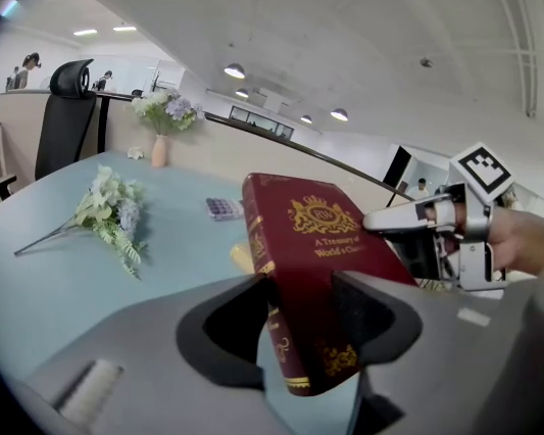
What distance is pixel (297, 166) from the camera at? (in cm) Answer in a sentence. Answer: From the viewpoint of this photo, pixel (297, 166) is 71.9 cm away.
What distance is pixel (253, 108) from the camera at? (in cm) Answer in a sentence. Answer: From the viewpoint of this photo, pixel (253, 108) is 560.3 cm away.
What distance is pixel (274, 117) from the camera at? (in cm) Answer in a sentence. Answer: From the viewpoint of this photo, pixel (274, 117) is 579.6 cm away.
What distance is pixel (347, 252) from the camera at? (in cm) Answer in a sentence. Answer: From the viewpoint of this photo, pixel (347, 252) is 13.7 cm away.
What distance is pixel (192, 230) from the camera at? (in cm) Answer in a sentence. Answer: From the viewpoint of this photo, pixel (192, 230) is 36.4 cm away.
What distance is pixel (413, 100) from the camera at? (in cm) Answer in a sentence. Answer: From the viewpoint of this photo, pixel (413, 100) is 182.7 cm away.
